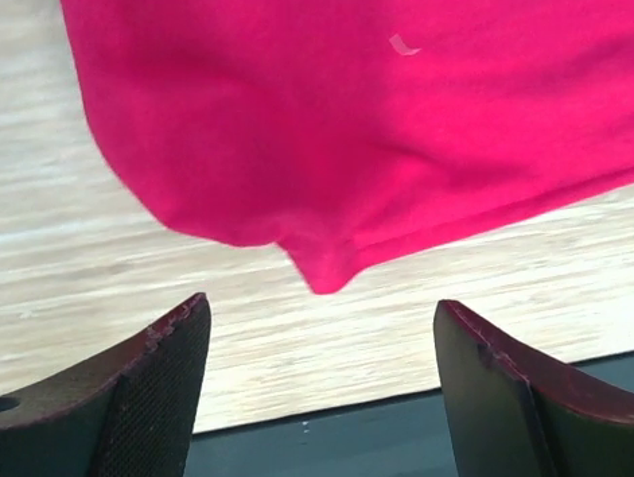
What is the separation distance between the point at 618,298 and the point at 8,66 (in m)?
0.30

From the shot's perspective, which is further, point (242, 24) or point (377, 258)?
point (377, 258)

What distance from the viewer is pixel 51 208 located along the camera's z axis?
0.725 ft

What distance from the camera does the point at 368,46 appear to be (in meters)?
0.20

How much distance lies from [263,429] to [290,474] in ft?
0.14

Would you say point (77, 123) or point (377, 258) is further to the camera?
point (377, 258)

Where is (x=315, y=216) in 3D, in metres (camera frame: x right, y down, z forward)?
(0.000, -0.010, 0.234)

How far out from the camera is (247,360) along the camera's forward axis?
0.898 feet

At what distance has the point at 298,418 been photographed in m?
0.30

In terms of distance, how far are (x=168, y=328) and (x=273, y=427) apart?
20.1cm

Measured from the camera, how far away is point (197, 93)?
0.20 metres

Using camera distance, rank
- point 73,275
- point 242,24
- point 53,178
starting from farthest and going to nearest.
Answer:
1. point 73,275
2. point 53,178
3. point 242,24

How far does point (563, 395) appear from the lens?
78 millimetres

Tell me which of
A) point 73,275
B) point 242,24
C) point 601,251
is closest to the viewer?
point 242,24

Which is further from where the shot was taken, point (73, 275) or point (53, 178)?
point (73, 275)

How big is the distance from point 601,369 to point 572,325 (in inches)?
1.74

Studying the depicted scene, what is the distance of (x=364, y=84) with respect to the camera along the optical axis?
208 millimetres

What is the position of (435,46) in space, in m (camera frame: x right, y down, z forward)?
(0.046, -0.074, 0.202)

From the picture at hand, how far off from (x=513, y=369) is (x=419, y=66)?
14.6 cm

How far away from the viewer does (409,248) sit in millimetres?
247

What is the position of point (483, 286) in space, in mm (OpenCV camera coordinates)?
(86, 25, 267)

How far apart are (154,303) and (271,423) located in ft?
0.34

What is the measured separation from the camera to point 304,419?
0.30 meters
